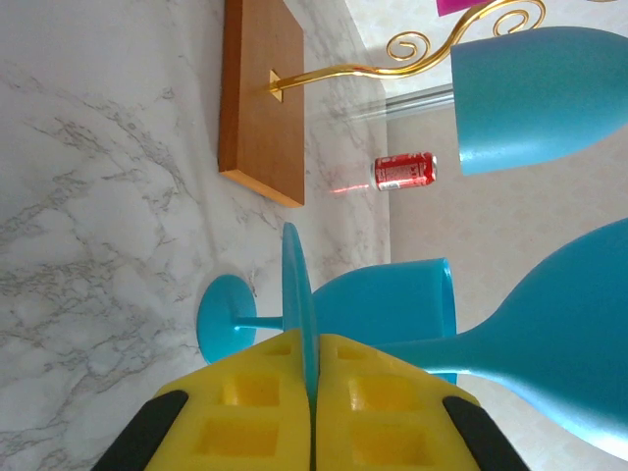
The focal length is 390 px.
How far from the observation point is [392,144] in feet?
3.145

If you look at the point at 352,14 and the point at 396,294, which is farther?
the point at 352,14

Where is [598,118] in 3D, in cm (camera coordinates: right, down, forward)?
(15.3, -6.2, 20.4)

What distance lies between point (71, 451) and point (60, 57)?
197 mm

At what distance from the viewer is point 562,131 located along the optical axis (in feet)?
0.682

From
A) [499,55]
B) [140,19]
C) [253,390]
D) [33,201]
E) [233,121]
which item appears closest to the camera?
[253,390]

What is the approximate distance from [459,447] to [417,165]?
0.687 meters

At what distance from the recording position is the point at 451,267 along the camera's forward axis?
821 mm

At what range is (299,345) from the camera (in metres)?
0.082

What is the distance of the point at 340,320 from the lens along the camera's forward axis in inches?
8.98

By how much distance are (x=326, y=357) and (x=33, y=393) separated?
0.545 feet

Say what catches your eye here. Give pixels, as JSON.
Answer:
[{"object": "wine glass", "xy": [569, 335]}]

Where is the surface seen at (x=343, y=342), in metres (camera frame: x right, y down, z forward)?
(0.007, 0.024, 0.084)

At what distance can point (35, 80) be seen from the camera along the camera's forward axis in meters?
0.184

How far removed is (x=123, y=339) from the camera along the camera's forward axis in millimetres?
216

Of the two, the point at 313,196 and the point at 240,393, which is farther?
the point at 313,196

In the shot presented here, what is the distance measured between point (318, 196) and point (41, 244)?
34.4cm

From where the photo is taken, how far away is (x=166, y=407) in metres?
0.059
